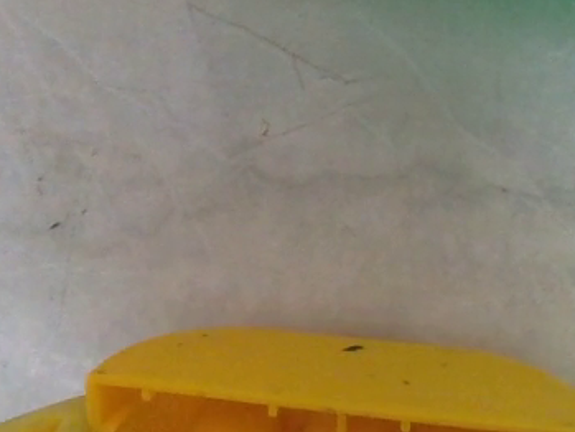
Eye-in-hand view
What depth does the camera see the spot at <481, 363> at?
In camera coordinates, the spot at <481, 363> has a depth of 96 mm.
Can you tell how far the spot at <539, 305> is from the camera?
Along the camera's viewing axis, the spot at <539, 305> is 97 mm out.
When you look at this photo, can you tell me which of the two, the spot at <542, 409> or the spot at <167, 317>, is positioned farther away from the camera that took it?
Between the spot at <542, 409> and the spot at <167, 317>, the greater distance from the camera belongs to the spot at <167, 317>.
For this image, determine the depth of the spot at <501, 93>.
The spot at <501, 93> appears at a camera distance of 91 mm.
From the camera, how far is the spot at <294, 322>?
The depth of the spot at <294, 322> is 105 mm.
